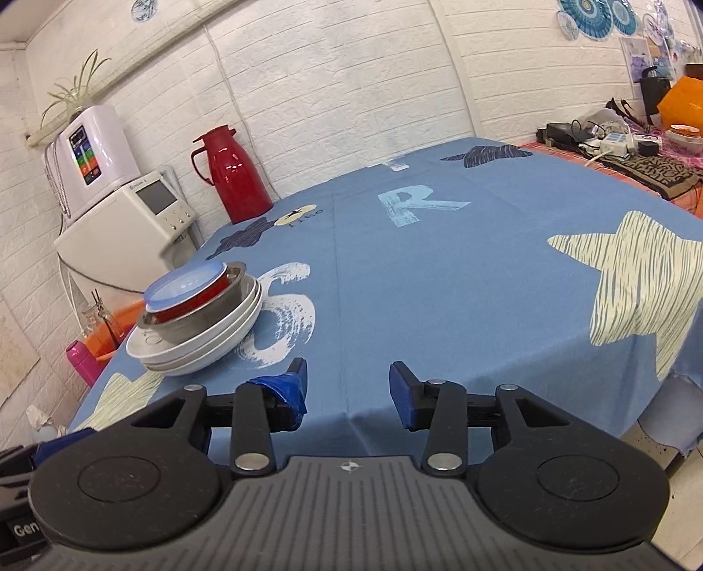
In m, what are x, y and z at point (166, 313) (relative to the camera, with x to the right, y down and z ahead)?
(-0.192, 0.029, 0.303)

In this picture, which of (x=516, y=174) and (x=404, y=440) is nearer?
(x=404, y=440)

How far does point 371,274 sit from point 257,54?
0.868m

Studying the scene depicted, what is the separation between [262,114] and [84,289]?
0.843 metres

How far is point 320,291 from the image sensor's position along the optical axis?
385 mm

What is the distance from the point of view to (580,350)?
7.72 inches

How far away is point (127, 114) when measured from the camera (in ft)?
2.708

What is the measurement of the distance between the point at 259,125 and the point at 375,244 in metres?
0.716

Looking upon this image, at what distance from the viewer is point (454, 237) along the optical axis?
38.6 centimetres

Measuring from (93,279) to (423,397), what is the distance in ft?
3.778

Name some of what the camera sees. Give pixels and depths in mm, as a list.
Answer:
- blue bowl [185,286]: 334 mm
- steel bowl [193,323]: 301 mm

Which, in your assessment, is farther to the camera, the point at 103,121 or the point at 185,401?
the point at 103,121

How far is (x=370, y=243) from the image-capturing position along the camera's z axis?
1.488 feet

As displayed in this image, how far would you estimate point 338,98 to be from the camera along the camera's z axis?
880mm

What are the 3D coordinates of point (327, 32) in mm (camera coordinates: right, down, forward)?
(-73, -768, 772)

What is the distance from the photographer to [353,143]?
953 mm

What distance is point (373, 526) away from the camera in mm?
40

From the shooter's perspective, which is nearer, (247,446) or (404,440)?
(247,446)
